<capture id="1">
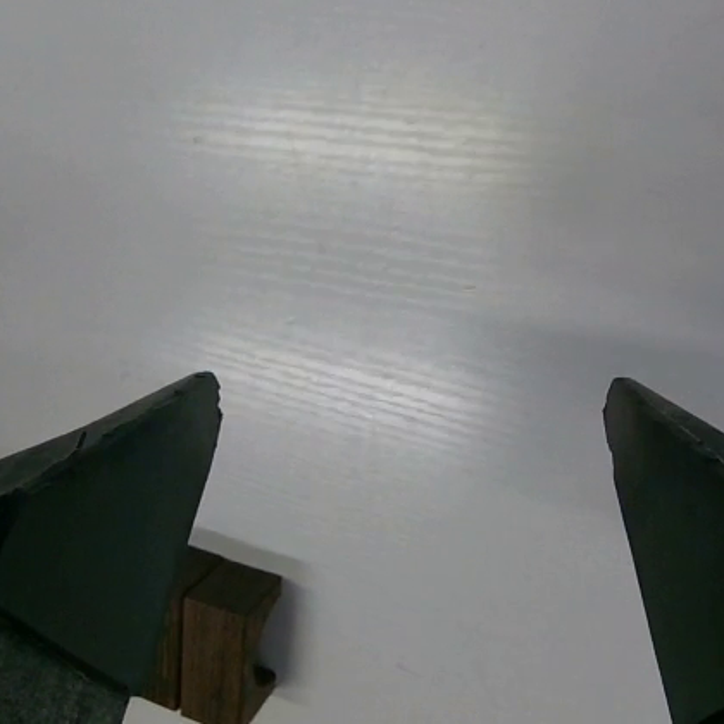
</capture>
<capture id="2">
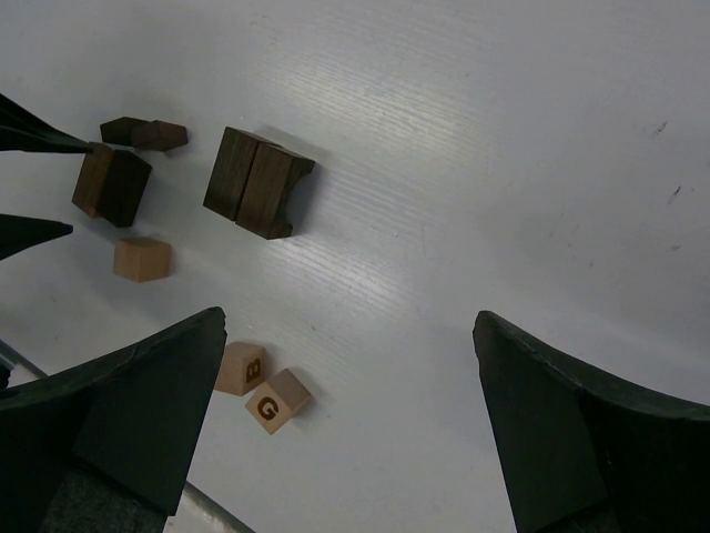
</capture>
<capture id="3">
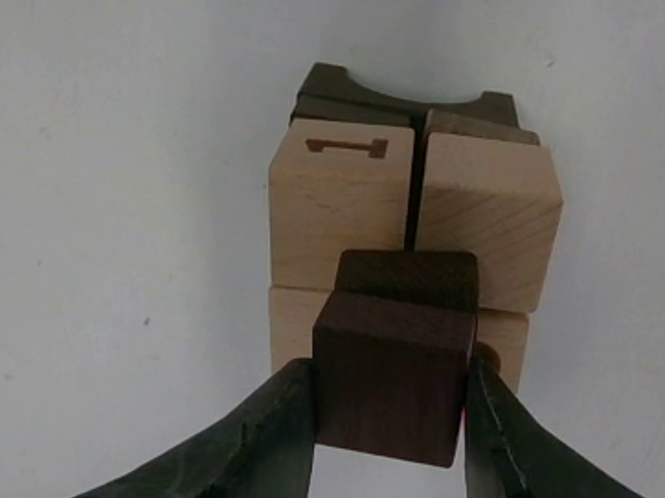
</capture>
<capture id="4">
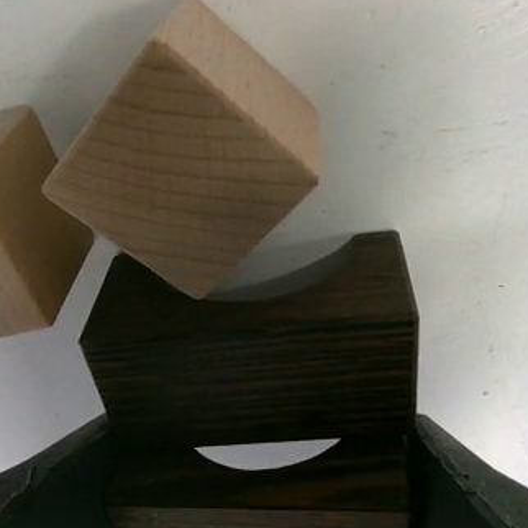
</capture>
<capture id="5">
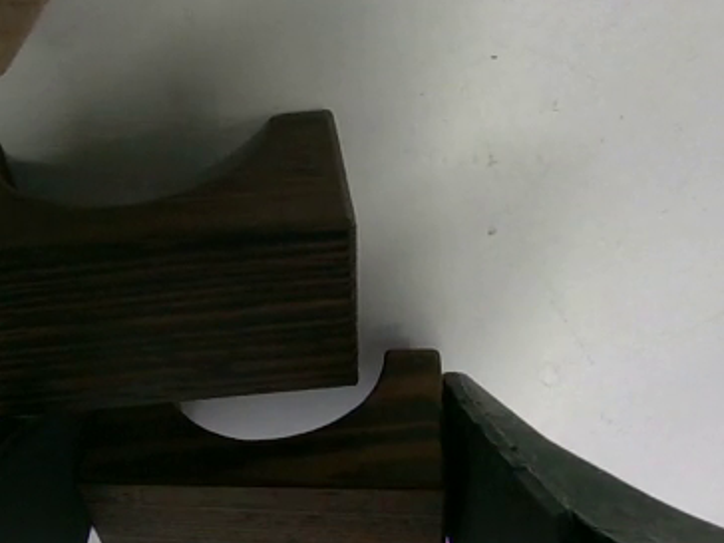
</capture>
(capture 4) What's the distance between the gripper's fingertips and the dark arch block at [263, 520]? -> Estimated at 3 cm.
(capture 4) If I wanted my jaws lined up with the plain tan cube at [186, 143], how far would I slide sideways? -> It comes to 1 cm left.
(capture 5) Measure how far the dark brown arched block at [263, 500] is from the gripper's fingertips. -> It's 3 cm.
